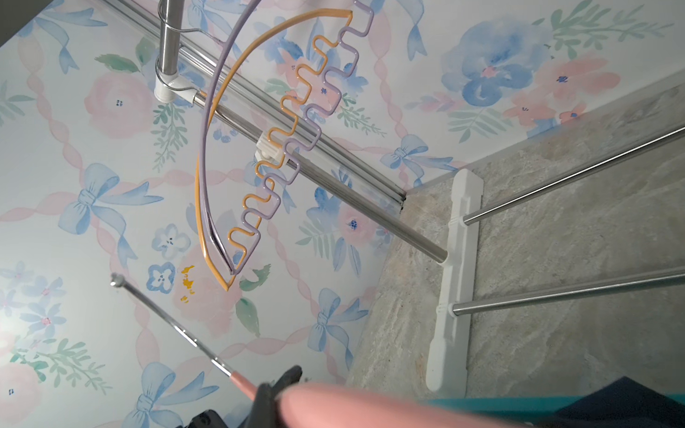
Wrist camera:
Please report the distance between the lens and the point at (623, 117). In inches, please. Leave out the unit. 19.6
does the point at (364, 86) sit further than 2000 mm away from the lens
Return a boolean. false
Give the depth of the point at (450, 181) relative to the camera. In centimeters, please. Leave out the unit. 74.9
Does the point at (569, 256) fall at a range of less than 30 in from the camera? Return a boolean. true
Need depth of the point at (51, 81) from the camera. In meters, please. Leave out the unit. 0.559
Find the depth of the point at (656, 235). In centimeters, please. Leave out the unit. 39.2
